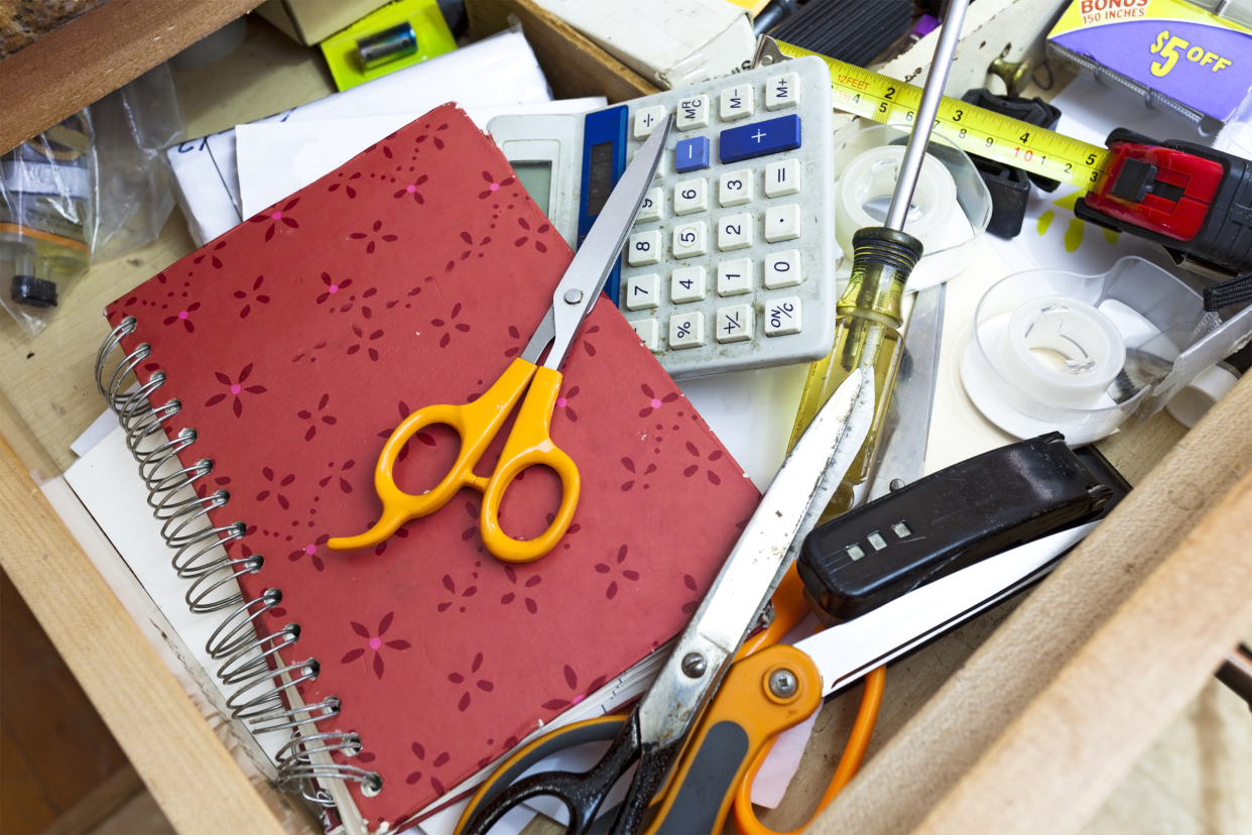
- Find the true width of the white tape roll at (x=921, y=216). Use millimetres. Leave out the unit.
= 59
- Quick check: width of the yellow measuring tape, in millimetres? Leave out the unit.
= 16
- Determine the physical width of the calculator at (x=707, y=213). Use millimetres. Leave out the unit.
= 111
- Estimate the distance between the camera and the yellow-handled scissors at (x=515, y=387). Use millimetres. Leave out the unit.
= 309
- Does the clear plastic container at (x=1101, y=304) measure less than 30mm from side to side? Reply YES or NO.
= NO
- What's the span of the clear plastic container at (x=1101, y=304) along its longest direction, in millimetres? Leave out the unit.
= 104
